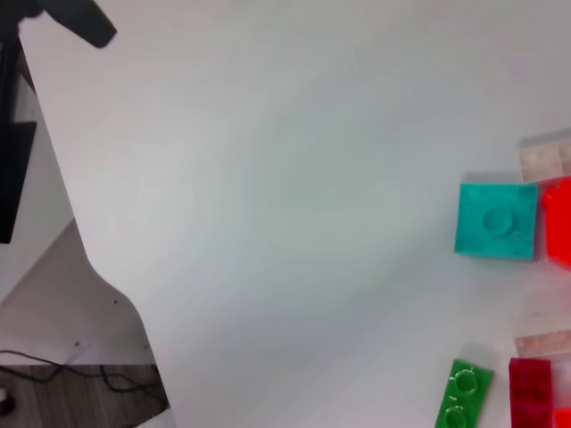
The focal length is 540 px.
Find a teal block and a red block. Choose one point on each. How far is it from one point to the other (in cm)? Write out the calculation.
Teal block: at (496, 213), depth ≈ 23.5 cm
Red block: at (530, 374), depth ≈ 21.5 cm
Offset across the image ≈ 6.4 cm
Depth offset = 23.5 − 21.5 = 2.0 cm
Straight-line distance = √(offset across the image² + depth offset²) = √(6.4² + 2.0²) = 6.7 cm
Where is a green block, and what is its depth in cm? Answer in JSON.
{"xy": [468, 379], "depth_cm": 23.0}
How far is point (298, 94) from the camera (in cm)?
30.7
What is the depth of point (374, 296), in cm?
26.1
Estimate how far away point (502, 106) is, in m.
0.253
